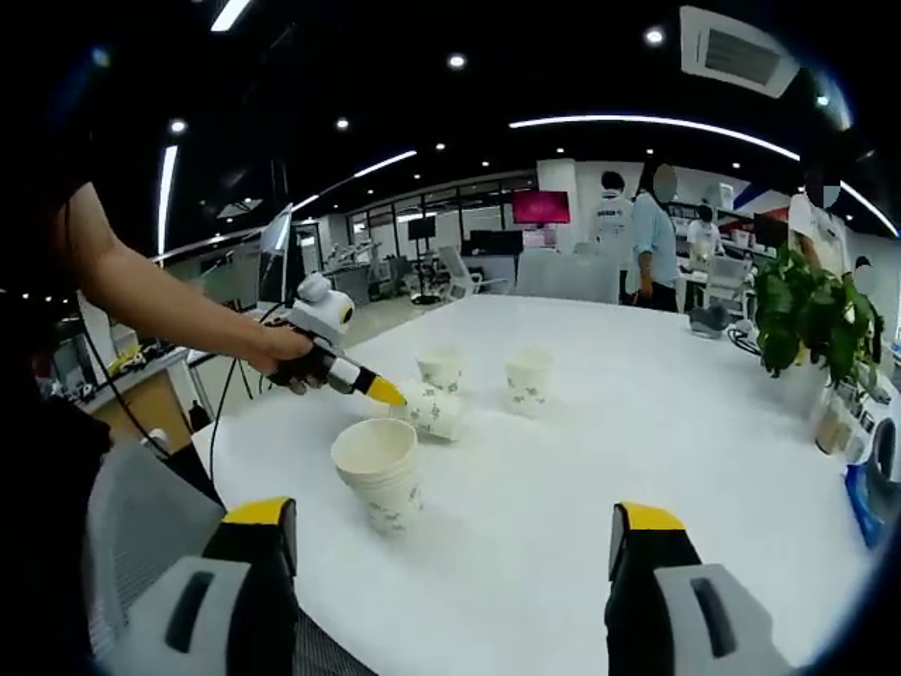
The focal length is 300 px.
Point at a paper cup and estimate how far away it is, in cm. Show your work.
Location: (530, 366)
Endpoints: (507, 383), (548, 383)
Size in pixels = 548 − 507 = 41 px
Real size ≈ 5.8 cm
Depth = focal length × real size ÷ size in pixels = 300 × 5.8 ÷ 41 = 42.4 cm
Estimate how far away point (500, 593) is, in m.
0.185
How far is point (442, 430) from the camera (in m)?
0.367
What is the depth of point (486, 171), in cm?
497.4
